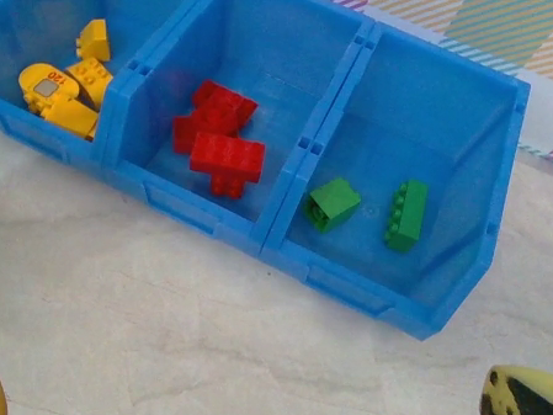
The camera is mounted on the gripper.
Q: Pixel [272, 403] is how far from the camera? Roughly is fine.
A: 38 centimetres
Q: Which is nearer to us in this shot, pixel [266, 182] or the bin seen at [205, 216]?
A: the bin seen at [205, 216]
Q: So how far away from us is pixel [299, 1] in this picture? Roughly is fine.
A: 47 centimetres
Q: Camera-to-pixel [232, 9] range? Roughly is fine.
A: 49 centimetres
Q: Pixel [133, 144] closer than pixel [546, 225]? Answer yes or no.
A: yes
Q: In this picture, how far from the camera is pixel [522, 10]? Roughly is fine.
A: 48 centimetres
